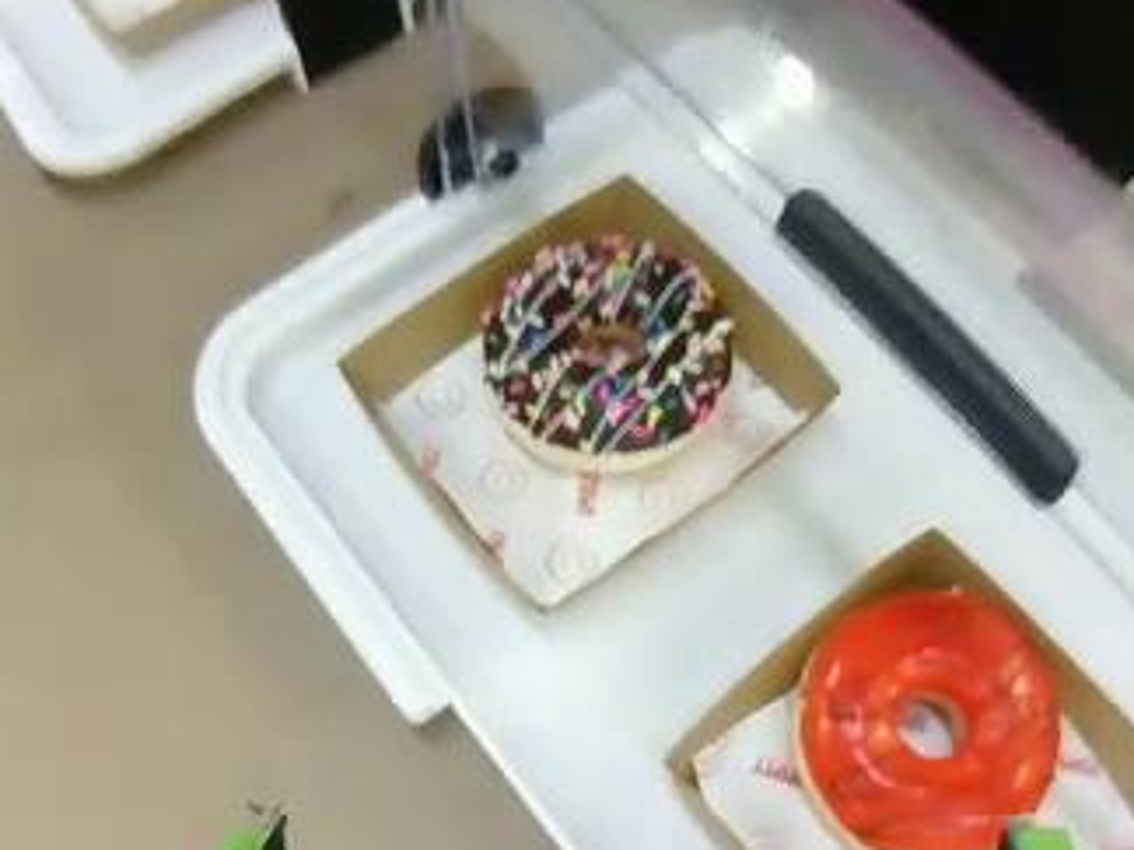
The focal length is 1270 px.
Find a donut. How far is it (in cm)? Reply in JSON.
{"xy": [610, 330], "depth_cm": 46.0}
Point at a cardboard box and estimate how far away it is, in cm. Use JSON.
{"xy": [932, 564], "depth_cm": 43.6}
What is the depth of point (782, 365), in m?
0.47
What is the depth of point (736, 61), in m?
0.33
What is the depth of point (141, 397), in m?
0.50
